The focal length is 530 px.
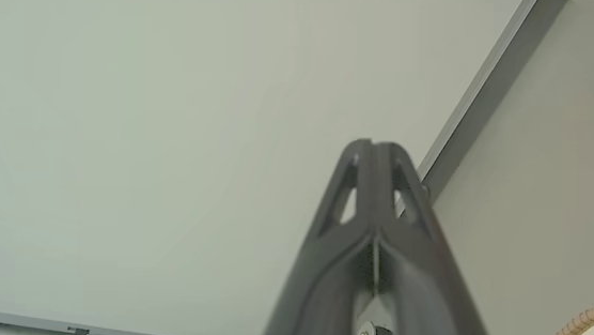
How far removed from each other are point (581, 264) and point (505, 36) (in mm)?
325

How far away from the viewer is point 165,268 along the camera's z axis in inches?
35.54

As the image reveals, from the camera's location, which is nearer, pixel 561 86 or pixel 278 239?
pixel 561 86

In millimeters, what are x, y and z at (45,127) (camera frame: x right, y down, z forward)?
(-342, -55, 753)

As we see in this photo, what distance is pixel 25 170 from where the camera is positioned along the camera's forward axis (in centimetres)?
78.8

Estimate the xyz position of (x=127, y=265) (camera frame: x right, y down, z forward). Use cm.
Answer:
(-27.5, 16.1, 89.5)

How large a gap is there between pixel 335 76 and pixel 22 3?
39.7cm

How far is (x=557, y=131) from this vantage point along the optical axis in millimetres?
719

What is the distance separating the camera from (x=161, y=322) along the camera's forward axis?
0.971m

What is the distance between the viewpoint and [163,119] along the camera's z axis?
2.479ft

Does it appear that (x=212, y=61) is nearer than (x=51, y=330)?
Yes

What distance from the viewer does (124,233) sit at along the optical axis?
85.9cm

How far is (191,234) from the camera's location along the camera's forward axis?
34.18 inches

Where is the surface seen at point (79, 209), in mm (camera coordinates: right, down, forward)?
(-326, 62, 829)

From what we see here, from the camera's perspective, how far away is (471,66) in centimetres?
72.8

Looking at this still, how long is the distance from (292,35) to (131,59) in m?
0.212

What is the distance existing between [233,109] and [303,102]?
0.328ft

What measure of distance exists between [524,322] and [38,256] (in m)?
0.741

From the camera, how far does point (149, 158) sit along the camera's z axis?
0.789m

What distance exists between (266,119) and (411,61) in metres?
0.224
